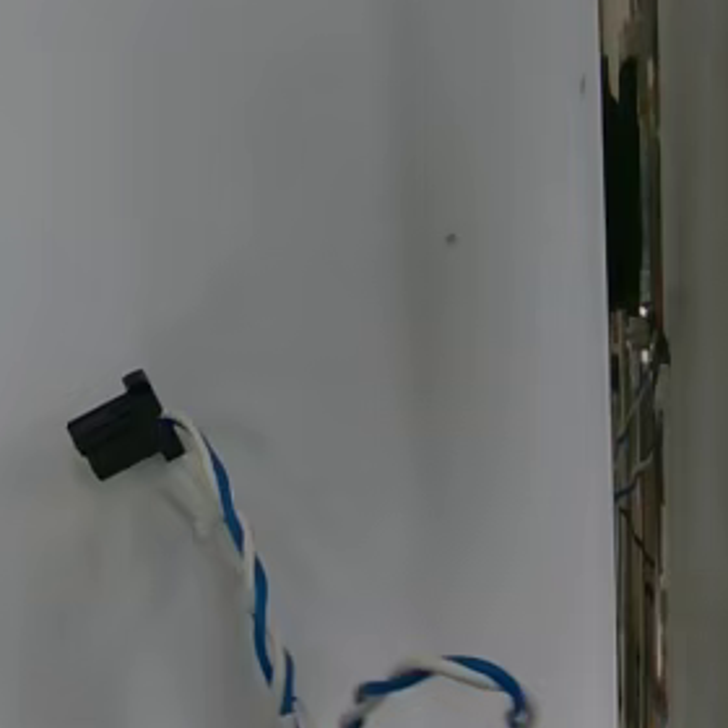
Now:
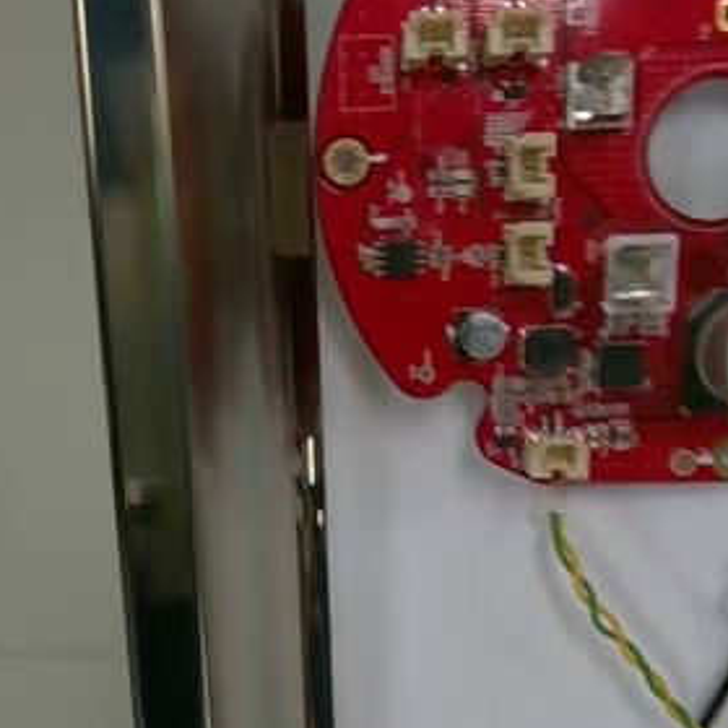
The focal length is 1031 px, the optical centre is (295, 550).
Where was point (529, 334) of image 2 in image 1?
out of view
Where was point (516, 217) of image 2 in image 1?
out of view
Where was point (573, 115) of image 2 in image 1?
out of view
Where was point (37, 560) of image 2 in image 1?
out of view
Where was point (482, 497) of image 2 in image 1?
out of view
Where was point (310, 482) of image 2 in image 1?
out of view
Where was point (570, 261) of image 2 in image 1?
out of view
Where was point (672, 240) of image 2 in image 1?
out of view
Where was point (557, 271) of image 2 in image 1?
out of view
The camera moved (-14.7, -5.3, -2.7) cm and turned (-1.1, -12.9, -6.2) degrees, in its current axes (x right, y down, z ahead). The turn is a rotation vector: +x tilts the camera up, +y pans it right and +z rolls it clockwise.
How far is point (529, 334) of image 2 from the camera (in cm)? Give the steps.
Match in image 1: out of view, so can't triangulate
Estimated depth ≈ 14.3 cm
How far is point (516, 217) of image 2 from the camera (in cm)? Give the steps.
Match in image 1: out of view, so can't triangulate
Estimated depth ≈ 14.0 cm
